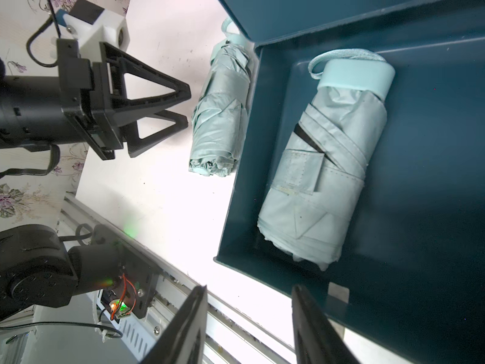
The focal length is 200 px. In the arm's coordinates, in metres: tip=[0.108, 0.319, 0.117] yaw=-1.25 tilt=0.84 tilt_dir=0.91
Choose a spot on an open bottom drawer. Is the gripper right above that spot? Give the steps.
Open bottom drawer: pixel (440, 220)
Going straight down, the gripper lands at: (308, 264)
Error right in the picture ≈ 0.093 m
Error up in the picture ≈ 0.036 m
Picture right, in the arm's axes = (cos(yaw), sin(yaw)) = (cos(-1.25), sin(-1.25)) = (0.315, -0.949)
Picture up, in the arm's axes = (-sin(yaw), cos(yaw)) = (0.949, 0.315)
Move = error right * picture right + error up * picture up = 0.093 * (0.315, -0.949) + 0.036 * (0.949, 0.315) = (0.063, -0.077) m
Goal = tip + move = (0.108, 0.319) + (0.063, -0.077) = (0.171, 0.242) m
Distance to move = sqrt(0.063^2 + (-0.077)^2) = 0.099 m
Lined up (within 0.02 m)? 0.099 >= 0.02, so no
